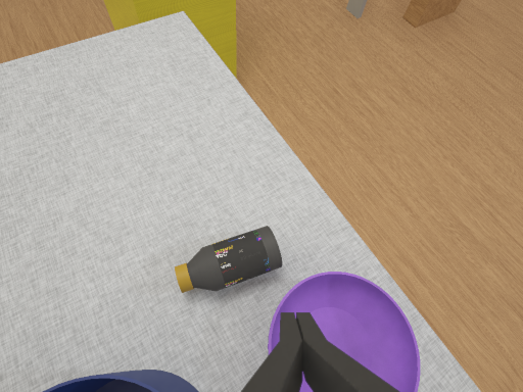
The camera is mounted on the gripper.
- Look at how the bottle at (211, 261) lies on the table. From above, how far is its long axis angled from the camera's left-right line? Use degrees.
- about 21°
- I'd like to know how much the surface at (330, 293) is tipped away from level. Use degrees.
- about 38°
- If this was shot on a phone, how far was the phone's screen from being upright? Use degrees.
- about 62°
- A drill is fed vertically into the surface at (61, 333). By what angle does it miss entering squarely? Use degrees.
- about 0°
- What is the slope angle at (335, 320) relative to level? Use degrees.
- about 0°
